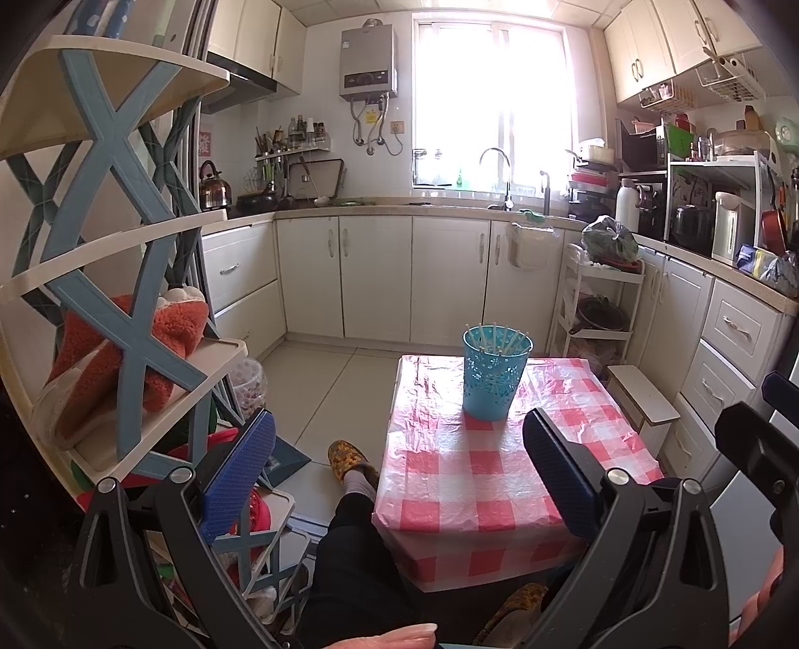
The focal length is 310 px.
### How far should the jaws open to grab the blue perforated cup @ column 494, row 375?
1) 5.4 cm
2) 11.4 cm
2) 11.4 cm

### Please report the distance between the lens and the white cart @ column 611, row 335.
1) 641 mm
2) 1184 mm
2) 1184 mm

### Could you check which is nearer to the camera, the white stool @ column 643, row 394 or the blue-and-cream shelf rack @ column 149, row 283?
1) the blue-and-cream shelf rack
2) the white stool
1) the blue-and-cream shelf rack

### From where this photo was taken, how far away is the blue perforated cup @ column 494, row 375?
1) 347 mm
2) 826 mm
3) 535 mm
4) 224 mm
3) 535 mm

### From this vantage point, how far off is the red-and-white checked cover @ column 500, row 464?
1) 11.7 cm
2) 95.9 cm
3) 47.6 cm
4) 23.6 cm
3) 47.6 cm

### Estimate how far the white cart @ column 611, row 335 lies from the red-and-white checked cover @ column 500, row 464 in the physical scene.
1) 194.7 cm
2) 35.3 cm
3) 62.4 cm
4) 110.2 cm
4) 110.2 cm

